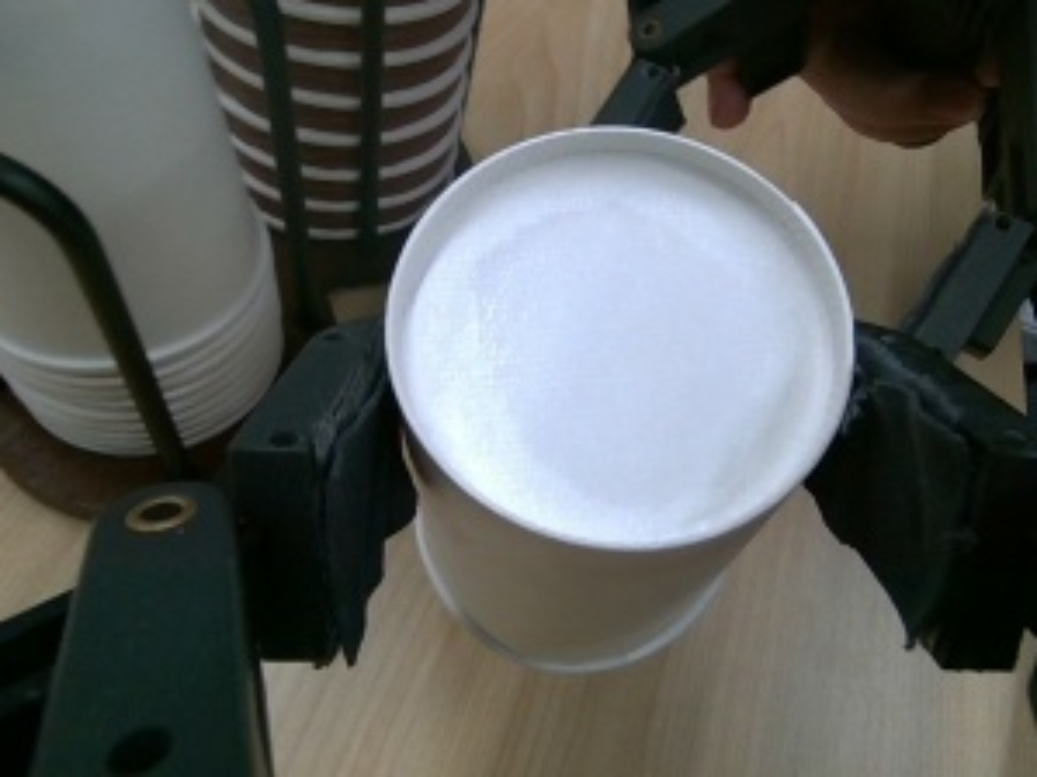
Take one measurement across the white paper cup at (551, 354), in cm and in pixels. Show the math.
Physical size ≈ 5.1 cm
Edges: (407, 243), (764, 518)
Apparent size = √((764 - 407)² + (518 - 243)²) = 451 px
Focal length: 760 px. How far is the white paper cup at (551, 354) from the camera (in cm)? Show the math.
Depth = focal length × physical size / apparent size = 760 × 5.1 / 451 = 8.6 cm
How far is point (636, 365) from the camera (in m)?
0.088
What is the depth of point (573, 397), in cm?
8.7
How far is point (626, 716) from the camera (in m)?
0.205
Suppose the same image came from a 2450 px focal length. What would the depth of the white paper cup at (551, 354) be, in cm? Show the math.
Depth = focal length × physical size / apparent size = 2450 × 5.1 / 451 = 27.7 cm
